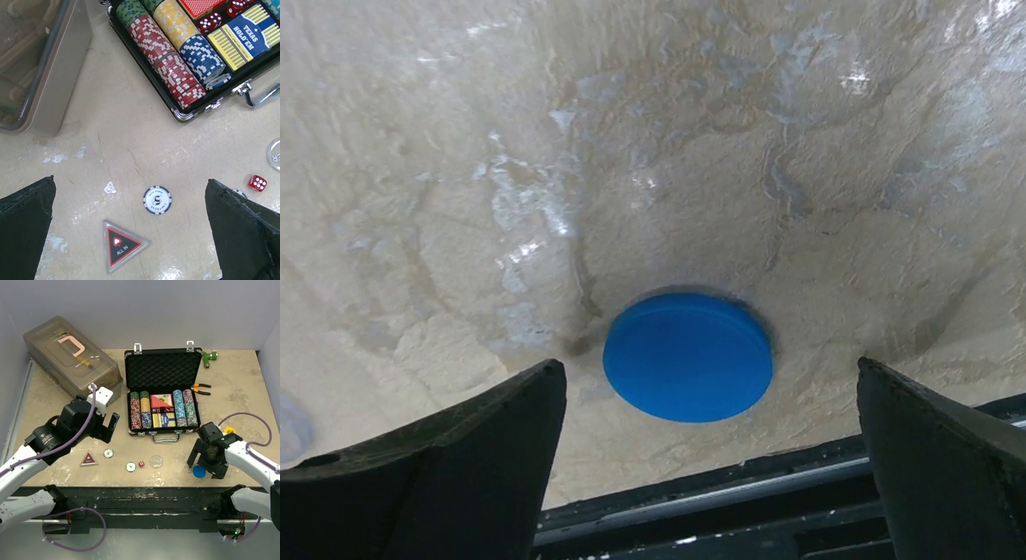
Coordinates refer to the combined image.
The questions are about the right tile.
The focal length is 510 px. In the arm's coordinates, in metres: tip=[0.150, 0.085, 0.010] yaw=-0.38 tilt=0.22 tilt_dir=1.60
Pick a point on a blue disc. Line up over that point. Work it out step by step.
Blue disc: at (687, 356)
Going straight down, the gripper lands at: (711, 372)
Gap right in the image ~ -0.007 m
Gap up in the image ~ 0.006 m
Image right, in the arm's axes = (cos(yaw), sin(yaw)) = (cos(-0.38), sin(-0.38)) = (0.929, -0.371)
Image up, in the arm's axes = (-sin(yaw), cos(yaw)) = (0.371, 0.929)
Move = gap right * image right + gap up * image up = -0.007 * (0.929, -0.371) + 0.006 * (0.371, 0.929) = (-0.004, 0.008) m
Target = tip + move = (0.150, 0.085) + (-0.004, 0.008) = (0.146, 0.093) m
Distance to move = sqrt((-0.004)**2 + 0.008**2) = 0.009 m
Lined up to begin with (within 0.02 m)? 0.009 < 0.02, so yes
